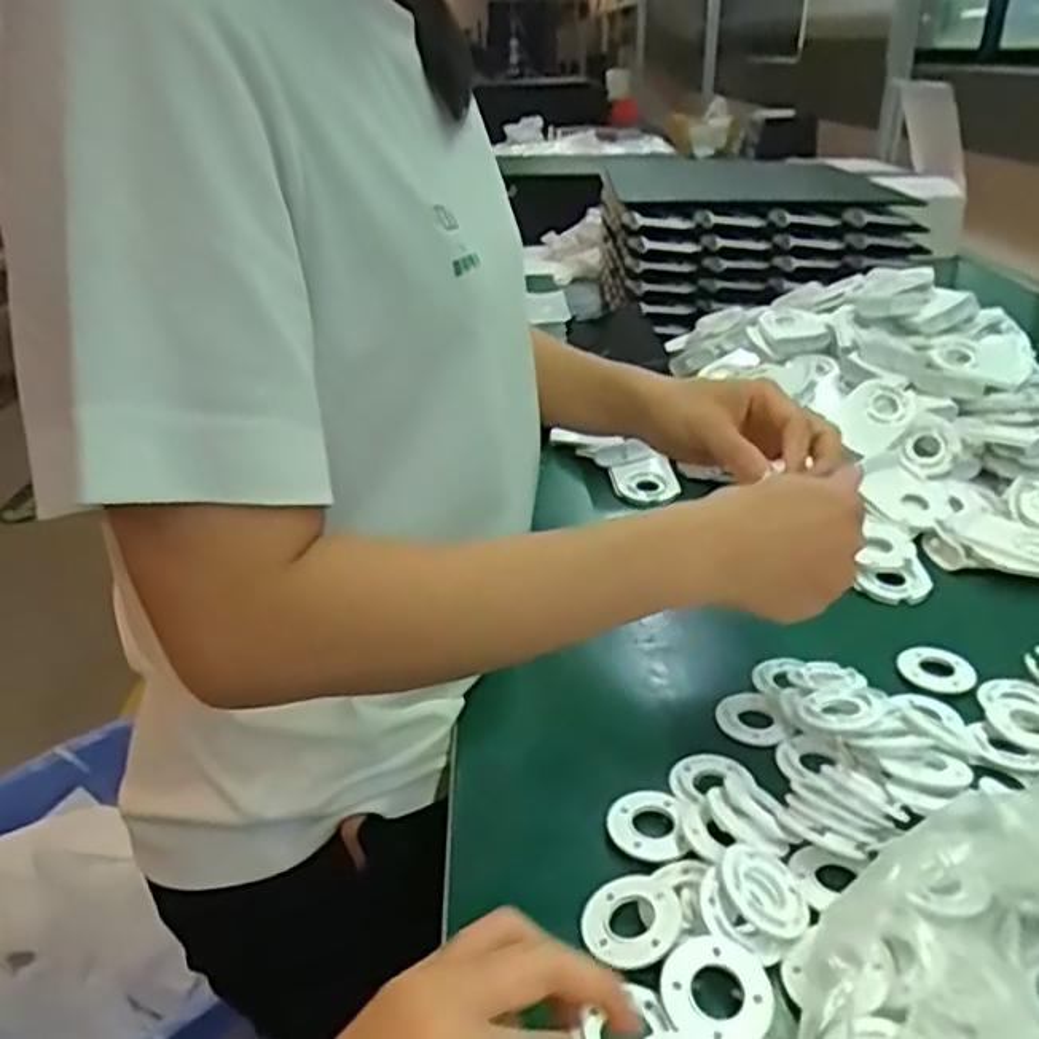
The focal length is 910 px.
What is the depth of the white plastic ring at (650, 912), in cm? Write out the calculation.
Edges: (580, 922), (683, 922)
Actual span ≈ 4.5 cm
Apparent span = 683 − 580 = 103 px
Distance from the camera = focal length × actual span / apparent span = 910 × 4.5 / 103 = 39.8 cm
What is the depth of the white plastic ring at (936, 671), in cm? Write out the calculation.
Edges: (896, 660), (977, 682)
Actual span ≈ 5.3 cm
Apparent span = √((977 − 896)² + (682 − 660)²) = 84 px
Distance from the camera = focal length × actual span / apparent span = 910 × 5.3 / 84 = 57.4 cm
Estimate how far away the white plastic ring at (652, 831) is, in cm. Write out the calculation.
Edges: (606, 828), (682, 828)
Actual span ≈ 3.8 cm
Apparent span = 682 − 606 = 76 px
Distance from the camera = focal length × actual span / apparent span = 910 × 3.8 / 76 = 45.5 cm
